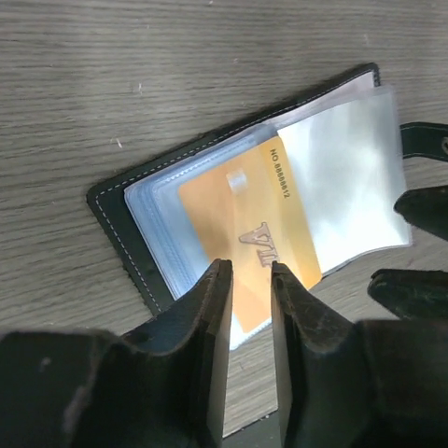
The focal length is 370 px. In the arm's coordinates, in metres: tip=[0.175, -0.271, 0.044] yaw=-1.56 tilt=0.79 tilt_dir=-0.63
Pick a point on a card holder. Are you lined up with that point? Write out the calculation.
Card holder: pixel (105, 199)
Going straight down, the gripper lands at: (225, 255)
Gap right in the picture ≈ -0.048 m
Gap up in the picture ≈ 0.030 m
Picture right, in the arm's axes = (cos(yaw), sin(yaw)) = (cos(-1.56), sin(-1.56)) = (0.011, -1.000)
Picture up, in the arm's axes = (-sin(yaw), cos(yaw)) = (1.000, 0.011)
Move = gap right × picture right + gap up × picture up = -0.048 × (0.011, -1.000) + 0.030 × (1.000, 0.011) = (0.029, 0.048) m
New position = tip + move = (0.175, -0.271) + (0.029, 0.048) = (0.204, -0.223) m
Distance to move = √(0.029² + 0.048²) = 0.056 m
Lined up (within 0.02 m)? 0.056 ≥ 0.02, so no
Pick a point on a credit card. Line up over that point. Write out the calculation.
Credit card: pixel (248, 219)
Going straight down, the gripper lands at: (225, 255)
Gap right in the picture ≈ 0.012 m
Gap up in the picture ≈ 0.015 m
Picture right, in the arm's axes = (cos(yaw), sin(yaw)) = (cos(-1.56), sin(-1.56)) = (0.011, -1.000)
Picture up, in the arm's axes = (-sin(yaw), cos(yaw)) = (1.000, 0.011)
Move = gap right × picture right + gap up × picture up = 0.012 × (0.011, -1.000) + 0.015 × (1.000, 0.011) = (0.015, -0.012) m
New position = tip + move = (0.175, -0.271) + (0.015, -0.012) = (0.190, -0.283) m
Distance to move = √(0.015² + (-0.012)²) = 0.019 m
Lined up already (within 0.02 m)? 0.019 < 0.02, so yes
